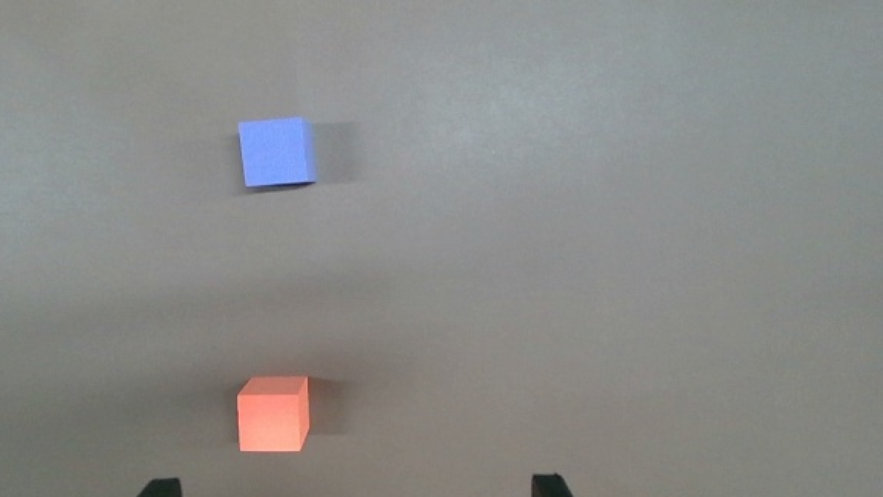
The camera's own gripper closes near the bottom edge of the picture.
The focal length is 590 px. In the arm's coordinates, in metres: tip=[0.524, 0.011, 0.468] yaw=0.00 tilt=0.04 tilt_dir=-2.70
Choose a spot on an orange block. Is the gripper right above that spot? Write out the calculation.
Orange block: at (273, 402)
Where the gripper would land: (399, 268)
Offset right in the image: about -0.126 m
Offset up in the image: about -0.125 m
Image right, in the arm's axes = (cos(yaw), sin(yaw)) = (cos(0.00), sin(0.00)) = (1.000, 0.000)
Image up, in the arm's axes = (-sin(yaw), cos(yaw)) = (0.000, 1.000)
Move = offset right * image right + offset up * image up = -0.126 * (1.000, 0.000) + (-0.125) * (0.000, 1.000) = (-0.126, -0.125) m
Target = tip + move = (0.524, 0.011) + (-0.126, -0.125) = (0.398, -0.114) m
Length of the move = sqrt((-0.126)^2 + (-0.125)^2) = 0.177 m
Lined up (within 0.02 m)? 0.177 >= 0.02, so no
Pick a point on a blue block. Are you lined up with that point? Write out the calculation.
Blue block: at (276, 146)
Where the gripper would land: (399, 268)
Offset right in the image: about -0.110 m
Offset up in the image: about 0.125 m
Image right, in the arm's axes = (cos(yaw), sin(yaw)) = (cos(0.00), sin(0.00)) = (1.000, 0.000)
Image up, in the arm's axes = (-sin(yaw), cos(yaw)) = (0.000, 1.000)
Move = offset right * image right + offset up * image up = -0.110 * (1.000, 0.000) + 0.125 * (0.000, 1.000) = (-0.110, 0.125) m
Target = tip + move = (0.524, 0.011) + (-0.110, 0.125) = (0.414, 0.136) m
Length of the move = sqrt((-0.110)^2 + 0.125^2) = 0.167 m
Lined up (within 0.02 m)? 0.167 >= 0.02, so no
